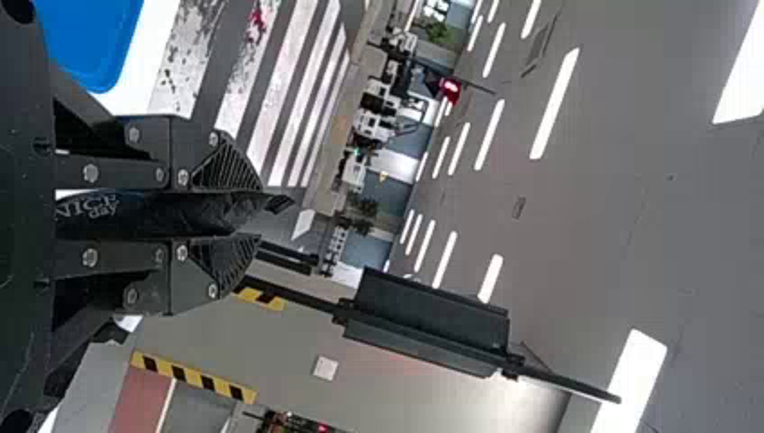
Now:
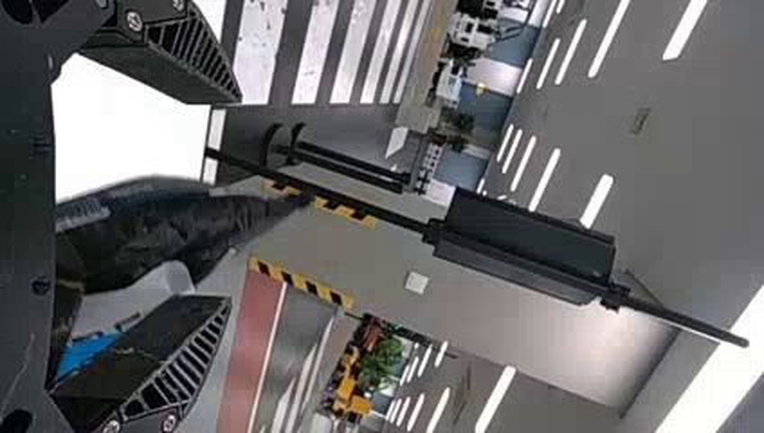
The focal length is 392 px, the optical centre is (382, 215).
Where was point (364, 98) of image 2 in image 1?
[272, 181]
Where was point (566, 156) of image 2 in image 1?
[462, 237]
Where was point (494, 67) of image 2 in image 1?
[395, 158]
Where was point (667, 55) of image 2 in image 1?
[533, 155]
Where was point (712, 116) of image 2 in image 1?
[571, 205]
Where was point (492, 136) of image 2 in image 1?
[395, 220]
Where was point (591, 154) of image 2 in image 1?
[483, 236]
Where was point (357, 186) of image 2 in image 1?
[264, 268]
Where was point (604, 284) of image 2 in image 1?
[502, 354]
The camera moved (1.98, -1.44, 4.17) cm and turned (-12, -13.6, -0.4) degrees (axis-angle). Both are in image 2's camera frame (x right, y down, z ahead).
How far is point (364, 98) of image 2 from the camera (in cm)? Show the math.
Match in image 1: (272, 181)
Lens distortion: small
Without the rotation = (272, 181) rotated by (12, 13.6, 0.4) degrees = (366, 98)
Shift in x = 366 - 364 = 2 px, too small to triangulate
Depth ~ 417.1 cm
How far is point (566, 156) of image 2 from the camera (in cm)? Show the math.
Match in image 1: (462, 237)
Lens distortion: small
Without the rotation = (462, 237) rotated by (12, 13.6, 0.4) degrees = (568, 153)
Shift in y = 153 - 156 = -3 px, too small to triangulate
Depth ~ 555.9 cm
